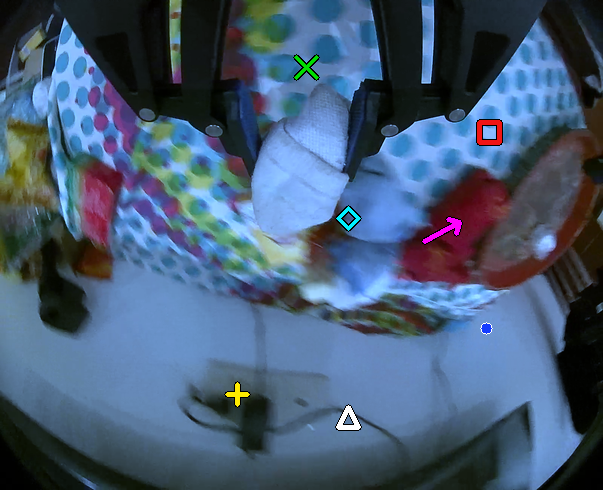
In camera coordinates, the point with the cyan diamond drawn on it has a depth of 8 inches.
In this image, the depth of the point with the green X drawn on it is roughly 5 inches.
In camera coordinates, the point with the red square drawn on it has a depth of 6 inches.
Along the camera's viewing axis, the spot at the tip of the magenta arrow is 7 inches out.
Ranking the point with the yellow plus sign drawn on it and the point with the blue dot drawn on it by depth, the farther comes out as the point with the blue dot drawn on it.
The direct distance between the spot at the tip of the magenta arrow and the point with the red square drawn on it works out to 4 inches.
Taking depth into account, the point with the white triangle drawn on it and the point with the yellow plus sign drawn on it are 6 inches apart.
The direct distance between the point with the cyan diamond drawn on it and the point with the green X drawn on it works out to 5 inches.
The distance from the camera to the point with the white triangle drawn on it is 10 inches.
